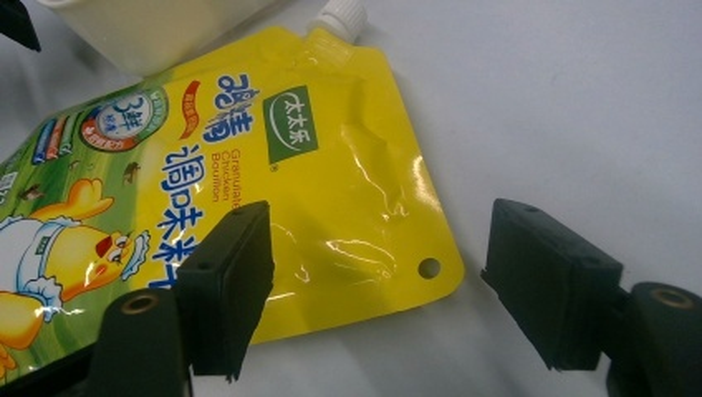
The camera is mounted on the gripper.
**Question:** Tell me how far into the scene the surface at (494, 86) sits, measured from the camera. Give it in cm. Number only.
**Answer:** 14.6

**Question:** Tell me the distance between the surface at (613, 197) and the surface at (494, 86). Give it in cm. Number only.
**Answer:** 6.1

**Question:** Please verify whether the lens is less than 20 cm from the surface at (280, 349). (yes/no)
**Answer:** yes

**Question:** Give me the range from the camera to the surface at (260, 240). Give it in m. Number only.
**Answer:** 0.085

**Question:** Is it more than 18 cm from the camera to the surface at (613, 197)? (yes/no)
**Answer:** no

